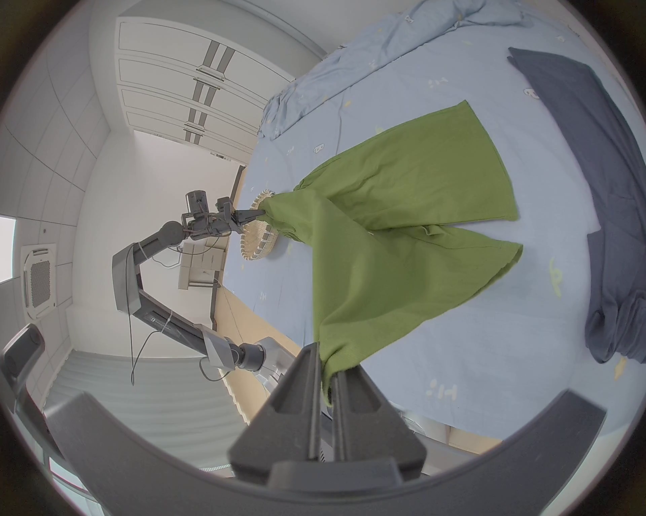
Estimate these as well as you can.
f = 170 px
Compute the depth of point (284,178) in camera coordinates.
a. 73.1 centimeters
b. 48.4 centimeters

a.

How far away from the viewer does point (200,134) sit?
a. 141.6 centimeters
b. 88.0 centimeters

a.

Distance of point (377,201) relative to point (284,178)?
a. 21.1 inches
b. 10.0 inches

a.

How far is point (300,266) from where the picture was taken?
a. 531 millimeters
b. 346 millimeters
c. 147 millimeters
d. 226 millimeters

a.

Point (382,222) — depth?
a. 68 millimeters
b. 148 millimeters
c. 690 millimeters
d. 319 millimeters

d.

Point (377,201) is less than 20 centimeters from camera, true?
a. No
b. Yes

a.

